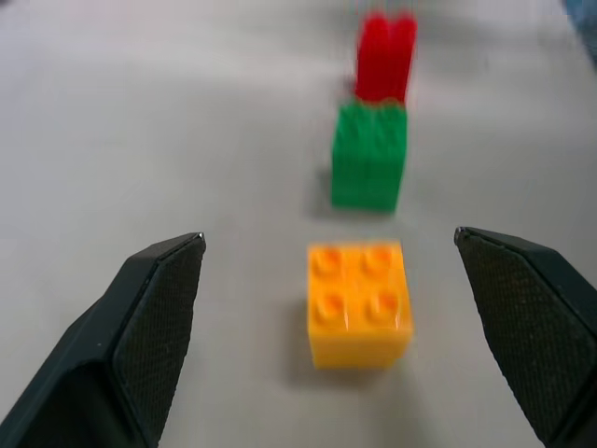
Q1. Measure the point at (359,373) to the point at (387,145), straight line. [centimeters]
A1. 8.7 cm

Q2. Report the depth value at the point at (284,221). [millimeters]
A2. 164 mm

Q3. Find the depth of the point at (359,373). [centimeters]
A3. 12.2 cm

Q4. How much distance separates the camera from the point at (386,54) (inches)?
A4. 7.2 in

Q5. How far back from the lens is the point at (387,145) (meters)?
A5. 0.148 m

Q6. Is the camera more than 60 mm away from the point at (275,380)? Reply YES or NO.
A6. YES

